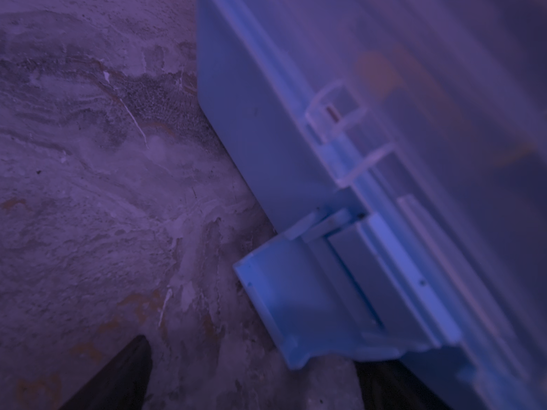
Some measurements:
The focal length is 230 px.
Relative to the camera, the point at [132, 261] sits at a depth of ten centimetres.
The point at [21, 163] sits ten centimetres from the camera.
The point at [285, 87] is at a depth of seven centimetres.
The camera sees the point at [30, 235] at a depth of nine centimetres.
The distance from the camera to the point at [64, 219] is ten centimetres.
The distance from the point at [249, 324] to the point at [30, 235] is eleven centimetres.
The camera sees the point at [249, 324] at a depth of eleven centimetres.
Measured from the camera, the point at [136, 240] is eleven centimetres away.
